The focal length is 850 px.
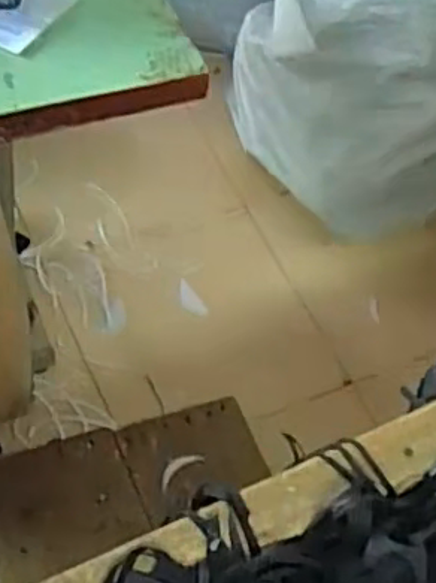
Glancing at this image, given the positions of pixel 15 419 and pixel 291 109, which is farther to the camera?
pixel 291 109

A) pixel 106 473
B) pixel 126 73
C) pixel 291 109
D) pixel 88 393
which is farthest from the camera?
pixel 291 109

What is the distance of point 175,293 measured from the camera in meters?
1.793

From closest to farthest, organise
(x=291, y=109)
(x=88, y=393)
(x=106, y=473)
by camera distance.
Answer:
(x=106, y=473), (x=88, y=393), (x=291, y=109)

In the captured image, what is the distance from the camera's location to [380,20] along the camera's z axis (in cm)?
172.4

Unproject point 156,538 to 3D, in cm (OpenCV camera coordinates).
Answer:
(-3.4, 13.4, 45.2)

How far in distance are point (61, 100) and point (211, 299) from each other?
820mm

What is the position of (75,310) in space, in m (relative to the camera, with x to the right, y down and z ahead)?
(-0.299, 0.040, 1.761)

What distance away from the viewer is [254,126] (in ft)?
6.350

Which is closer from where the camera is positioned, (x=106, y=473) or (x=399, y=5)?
(x=106, y=473)

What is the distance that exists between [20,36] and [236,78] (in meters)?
0.952

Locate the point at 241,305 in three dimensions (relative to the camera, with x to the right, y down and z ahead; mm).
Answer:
(47, 31, 1786)

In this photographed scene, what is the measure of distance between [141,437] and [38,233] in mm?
543

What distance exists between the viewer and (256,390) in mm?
1704

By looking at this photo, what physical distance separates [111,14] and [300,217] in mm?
896

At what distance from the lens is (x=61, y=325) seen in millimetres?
1724

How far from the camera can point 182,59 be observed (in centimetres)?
111.8

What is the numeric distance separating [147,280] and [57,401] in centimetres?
34.6

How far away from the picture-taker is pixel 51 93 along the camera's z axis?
102.1 cm

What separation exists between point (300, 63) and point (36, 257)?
2.190 feet

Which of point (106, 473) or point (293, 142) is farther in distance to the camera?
point (293, 142)

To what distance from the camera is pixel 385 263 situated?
1.909 m

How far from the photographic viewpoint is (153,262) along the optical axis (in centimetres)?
182.7
